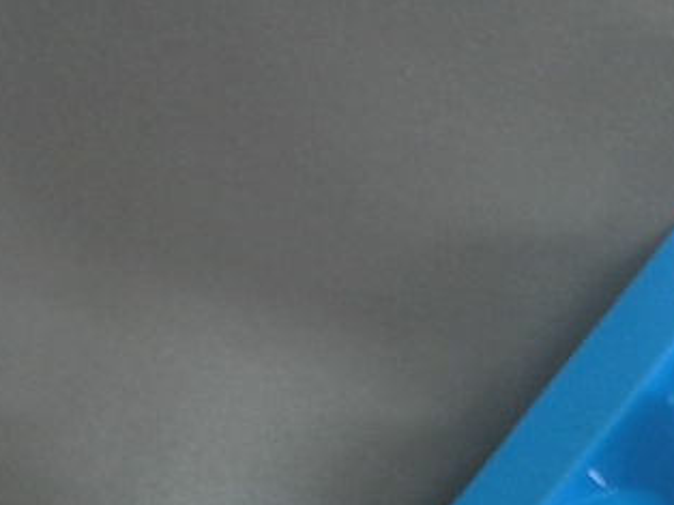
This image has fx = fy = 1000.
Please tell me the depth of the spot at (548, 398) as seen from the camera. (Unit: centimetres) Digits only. 14.7
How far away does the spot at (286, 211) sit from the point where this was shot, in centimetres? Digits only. 14.1
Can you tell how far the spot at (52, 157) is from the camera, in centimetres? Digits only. 13.4
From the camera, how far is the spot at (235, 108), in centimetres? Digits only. 13.7
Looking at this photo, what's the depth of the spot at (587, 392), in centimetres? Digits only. 14.2
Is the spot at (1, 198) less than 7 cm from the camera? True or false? False
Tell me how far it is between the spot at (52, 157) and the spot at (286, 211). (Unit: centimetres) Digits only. 3.3
